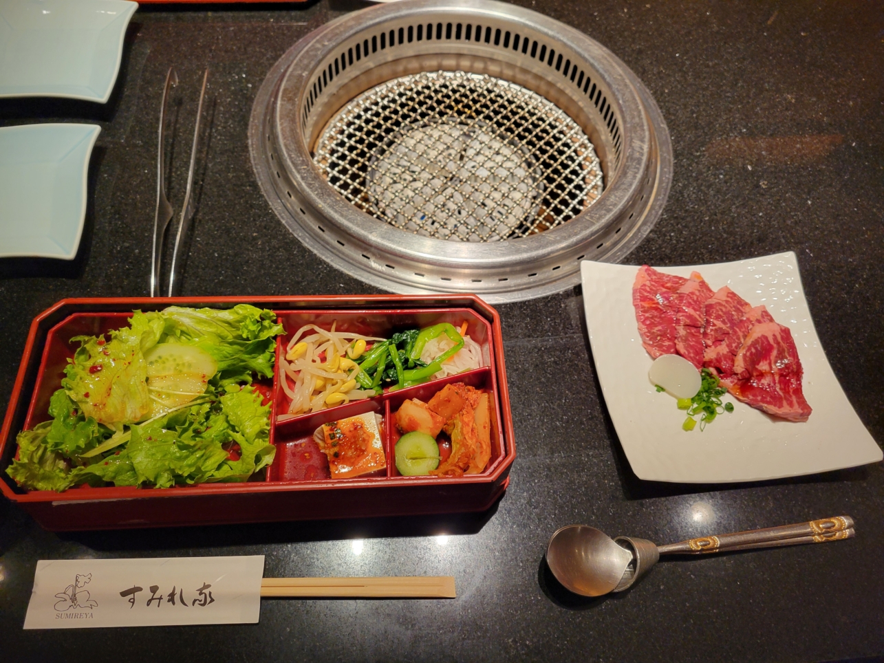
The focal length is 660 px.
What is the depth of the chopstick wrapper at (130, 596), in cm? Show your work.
Endpoints: (31, 595), (260, 588)
Physical size ≈ 12.9 cm
Size in pixels = sqrt((260 - 31)^2 + (595 - 588)^2) = 229 px
Depth = focal length * physical size / size in pixels = 660 * 12.9 / 229 = 37.2 cm
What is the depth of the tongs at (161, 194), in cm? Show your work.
Endpoints: (175, 74), (151, 296)
Physical size ≈ 16.8 cm
Size in pixels = sqrt((175 - 151)^2 + (296 - 74)^2) = 223 px
Depth = focal length * physical size / size in pixels = 660 * 16.8 / 223 = 49.7 cm
